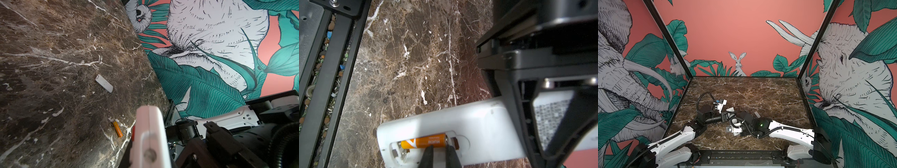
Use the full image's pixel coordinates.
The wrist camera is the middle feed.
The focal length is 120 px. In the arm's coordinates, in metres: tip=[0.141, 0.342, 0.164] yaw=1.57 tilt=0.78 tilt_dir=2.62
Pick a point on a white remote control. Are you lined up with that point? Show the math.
White remote control: at (480, 122)
Spot straight below the gripper: (435, 152)
Error right in the picture: about 0.026 m
Error up in the picture: about 0.022 m
Picture right, in the arm's axes = (cos(yaw), sin(yaw)) = (cos(1.57), sin(1.57)) = (0.001, 1.000)
Picture up, in the arm's axes = (-sin(yaw), cos(yaw)) = (-1.000, 0.001)
Move = error right * picture right + error up * picture up = 0.026 * (0.001, 1.000) + 0.022 * (-1.000, 0.001) = (-0.022, 0.026) m
Target = tip + move = (0.141, 0.342) + (-0.022, 0.026) = (0.119, 0.368) m
Distance to move = sqrt((-0.022)^2 + 0.026^2) = 0.034 m
Lined up (within 0.02 m)? 0.034 >= 0.02, so no
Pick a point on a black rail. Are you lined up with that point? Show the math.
Black rail: at (324, 86)
Spot straight below the gripper: (435, 152)
Error right in the picture: about -0.126 m
Error up in the picture: about 0.069 m
Picture right, in the arm's axes = (cos(yaw), sin(yaw)) = (cos(1.57), sin(1.57)) = (0.001, 1.000)
Picture up, in the arm's axes = (-sin(yaw), cos(yaw)) = (-1.000, 0.001)
Move = error right * picture right + error up * picture up = -0.126 * (0.001, 1.000) + 0.069 * (-1.000, 0.001) = (-0.069, -0.126) m
Target = tip + move = (0.141, 0.342) + (-0.069, -0.126) = (0.072, 0.216) m
Distance to move = sqrt((-0.069)^2 + (-0.126)^2) = 0.144 m
Lined up (within 0.02 m)? 0.144 >= 0.02, so no
